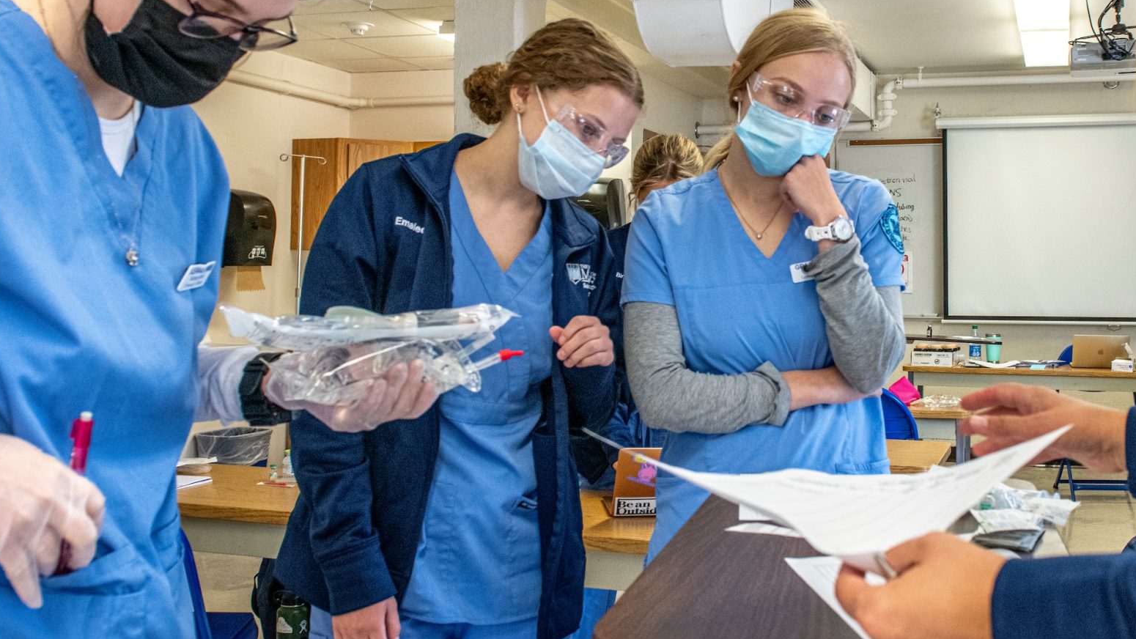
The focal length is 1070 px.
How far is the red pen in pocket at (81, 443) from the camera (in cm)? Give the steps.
Endpoints: (84, 411), (75, 473)
Real size ~ 5.4 cm
Size in pixels = sqrt((84 - 75)**2 + (473 - 411)**2) = 63 px
Depth = focal length * real size / size in pixels = 1070 * 5.4 / 63 = 91.7 cm
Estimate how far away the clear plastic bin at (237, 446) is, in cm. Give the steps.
Endpoints: (194, 444), (269, 446)
Real size ~ 26.0 cm
Size in pixels = sqrt((269 - 194)**2 + (446 - 444)**2) = 75 px
Depth = focal length * real size / size in pixels = 1070 * 26.0 / 75 = 370.9 cm
